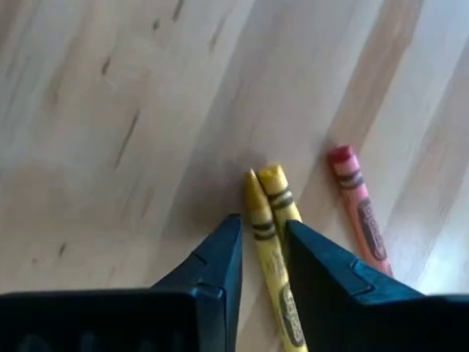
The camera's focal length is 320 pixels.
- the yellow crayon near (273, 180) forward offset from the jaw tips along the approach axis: 0.7 cm
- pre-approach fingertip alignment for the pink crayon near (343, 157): right: 2.8 cm, up: 2.1 cm
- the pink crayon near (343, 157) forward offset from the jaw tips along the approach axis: 1.8 cm
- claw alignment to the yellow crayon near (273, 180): right: 0.1 cm, up: 1.6 cm
